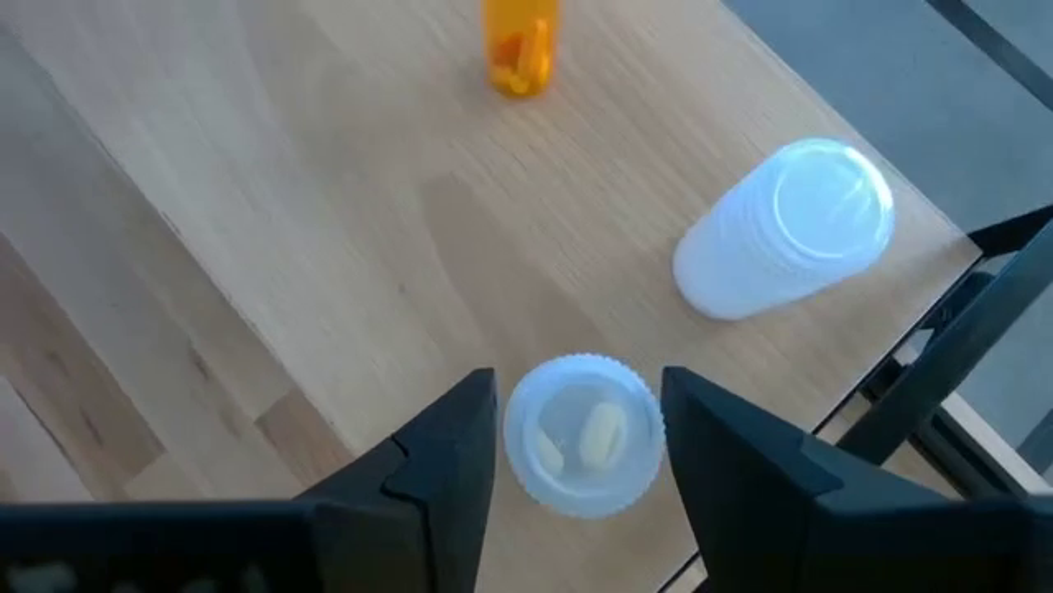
1. Hit the white bottle at 795,231 from its right side, as seen in the image: would it move toward the picture's middle?
yes
2. If the white bottle at 795,231 slid steadily rightward across the picture while the orange bottle at 532,46 stayed put, would their side-to-side gap shrink at first?
no
